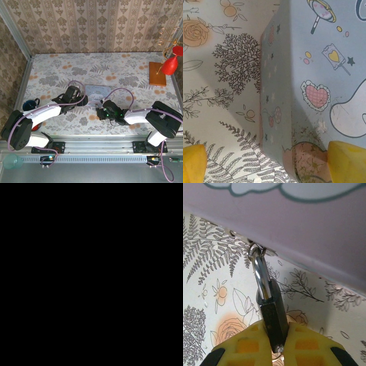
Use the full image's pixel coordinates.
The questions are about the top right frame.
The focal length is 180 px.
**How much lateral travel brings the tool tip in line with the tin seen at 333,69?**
41 millimeters to the right

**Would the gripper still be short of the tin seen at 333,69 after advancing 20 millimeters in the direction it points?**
Yes

